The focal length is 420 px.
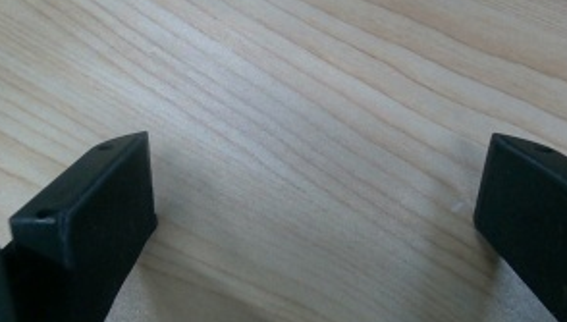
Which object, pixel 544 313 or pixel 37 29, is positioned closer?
pixel 544 313

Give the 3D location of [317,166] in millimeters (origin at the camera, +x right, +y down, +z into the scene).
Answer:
(9, 1, 111)

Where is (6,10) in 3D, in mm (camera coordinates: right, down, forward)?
(-91, -49, 132)

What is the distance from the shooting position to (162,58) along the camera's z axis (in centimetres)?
12.5

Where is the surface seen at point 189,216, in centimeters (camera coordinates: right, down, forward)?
(-2.3, 1.4, 10.5)

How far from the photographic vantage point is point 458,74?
0.406 feet

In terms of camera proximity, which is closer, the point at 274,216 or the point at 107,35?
the point at 274,216

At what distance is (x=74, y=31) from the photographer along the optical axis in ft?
0.42

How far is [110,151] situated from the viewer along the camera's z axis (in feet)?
0.26

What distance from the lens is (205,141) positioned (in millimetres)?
114

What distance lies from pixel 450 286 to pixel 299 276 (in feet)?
0.11

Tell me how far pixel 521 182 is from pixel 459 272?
32 mm

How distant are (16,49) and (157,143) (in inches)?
2.29

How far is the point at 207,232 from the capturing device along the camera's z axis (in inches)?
4.09

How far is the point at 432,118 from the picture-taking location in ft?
0.39

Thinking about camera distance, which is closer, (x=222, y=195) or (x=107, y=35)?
(x=222, y=195)

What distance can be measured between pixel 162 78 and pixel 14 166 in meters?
0.05

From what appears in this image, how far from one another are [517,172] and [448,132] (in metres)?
0.04

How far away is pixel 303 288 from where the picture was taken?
9.9 centimetres

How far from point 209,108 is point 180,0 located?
0.04 metres

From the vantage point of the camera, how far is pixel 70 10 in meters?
0.13
